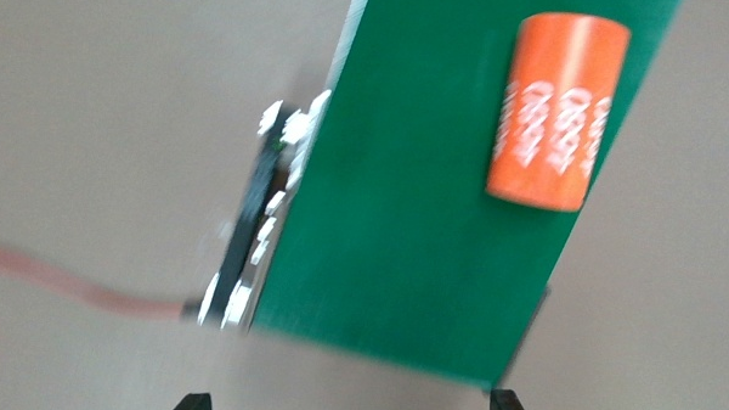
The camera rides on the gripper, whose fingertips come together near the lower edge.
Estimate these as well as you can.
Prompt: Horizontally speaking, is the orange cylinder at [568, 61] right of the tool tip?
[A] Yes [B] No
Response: A

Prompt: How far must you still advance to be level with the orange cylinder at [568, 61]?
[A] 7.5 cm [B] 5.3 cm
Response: B

